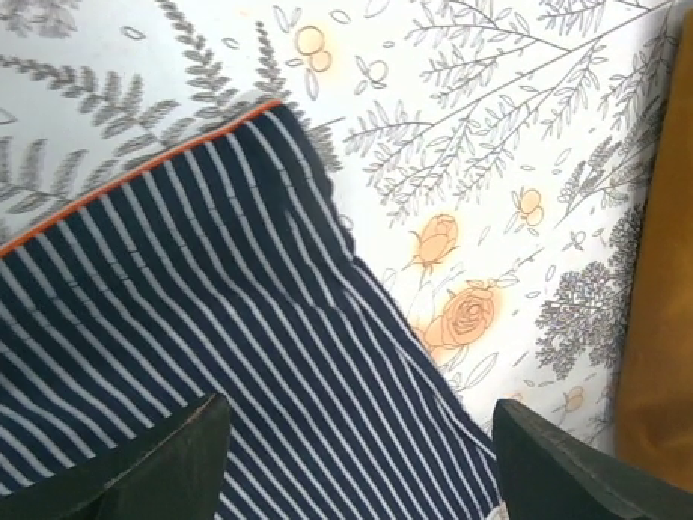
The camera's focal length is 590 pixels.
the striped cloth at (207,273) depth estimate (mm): 186
